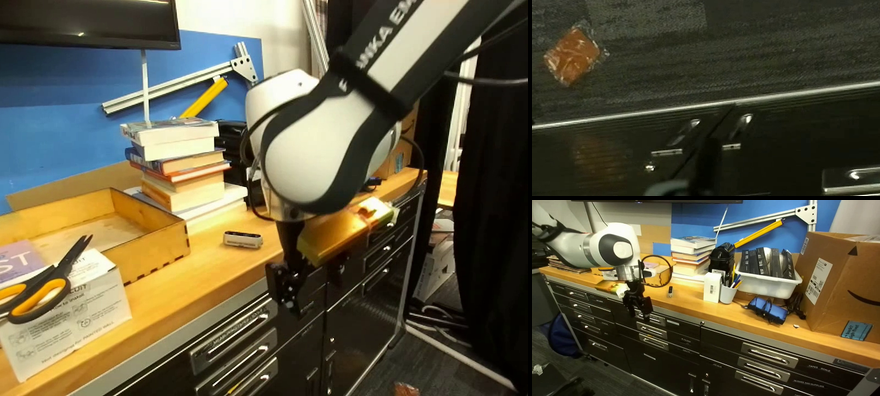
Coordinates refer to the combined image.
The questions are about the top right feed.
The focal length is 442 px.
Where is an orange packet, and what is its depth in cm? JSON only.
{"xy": [572, 55], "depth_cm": 107.1}
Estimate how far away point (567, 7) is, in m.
1.044
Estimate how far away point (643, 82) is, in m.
1.061
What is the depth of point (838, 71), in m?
0.994
